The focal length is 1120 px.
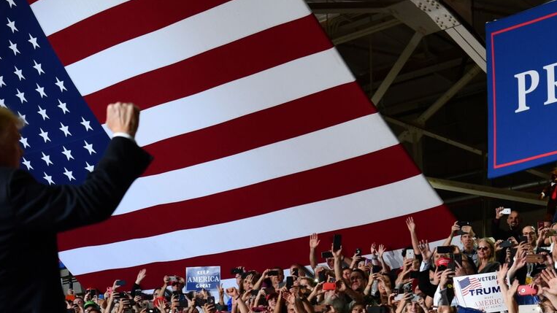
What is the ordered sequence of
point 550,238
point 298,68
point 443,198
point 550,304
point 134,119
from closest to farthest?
1. point 134,119
2. point 550,304
3. point 550,238
4. point 298,68
5. point 443,198

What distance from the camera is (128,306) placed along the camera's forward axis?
10.4 m

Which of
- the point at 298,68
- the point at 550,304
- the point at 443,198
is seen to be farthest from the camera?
the point at 443,198

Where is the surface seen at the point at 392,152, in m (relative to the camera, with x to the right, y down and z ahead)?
(0.97, -0.04, 9.61)

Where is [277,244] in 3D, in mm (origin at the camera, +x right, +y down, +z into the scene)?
(-7, 830, 10555)

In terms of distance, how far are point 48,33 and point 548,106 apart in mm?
5115

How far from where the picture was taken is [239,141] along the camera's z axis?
10.2m

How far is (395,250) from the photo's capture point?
1000 centimetres

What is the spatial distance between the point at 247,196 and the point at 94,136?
181cm

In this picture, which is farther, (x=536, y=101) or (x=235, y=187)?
(x=235, y=187)

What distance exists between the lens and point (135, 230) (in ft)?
38.1

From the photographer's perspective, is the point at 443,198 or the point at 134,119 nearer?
the point at 134,119

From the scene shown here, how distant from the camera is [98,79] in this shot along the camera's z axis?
10.8 m

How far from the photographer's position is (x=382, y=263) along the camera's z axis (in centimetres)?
887

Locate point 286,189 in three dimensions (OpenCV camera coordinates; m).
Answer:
(0.07, 0.30, 10.20)

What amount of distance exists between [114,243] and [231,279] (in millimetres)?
1663

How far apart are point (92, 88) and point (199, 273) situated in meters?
2.13

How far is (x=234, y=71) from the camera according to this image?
9862mm

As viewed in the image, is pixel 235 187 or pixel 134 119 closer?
pixel 134 119

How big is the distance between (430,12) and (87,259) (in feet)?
17.0

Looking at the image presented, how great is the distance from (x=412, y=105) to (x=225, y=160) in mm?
7721

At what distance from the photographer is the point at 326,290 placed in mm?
7971

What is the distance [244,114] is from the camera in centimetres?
1001
